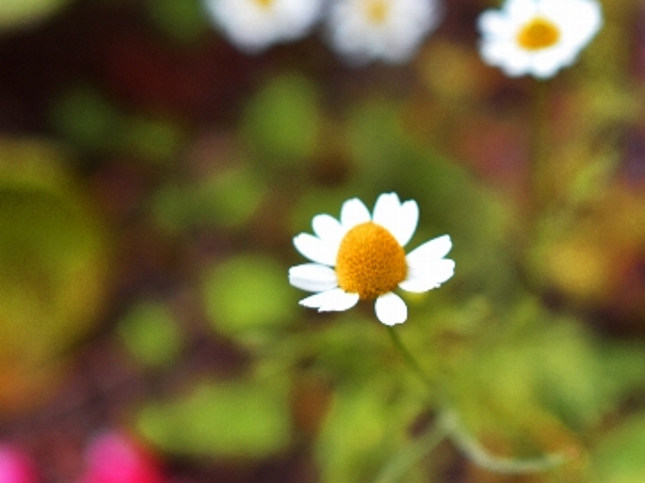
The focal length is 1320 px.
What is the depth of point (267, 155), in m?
0.255
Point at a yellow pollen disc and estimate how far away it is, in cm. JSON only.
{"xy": [370, 261], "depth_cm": 15.2}
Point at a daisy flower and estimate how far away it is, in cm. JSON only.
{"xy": [368, 258], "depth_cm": 15.2}
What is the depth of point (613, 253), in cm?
23.1
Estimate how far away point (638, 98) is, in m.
0.244
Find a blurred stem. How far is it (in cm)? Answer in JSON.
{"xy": [464, 435], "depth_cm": 17.3}
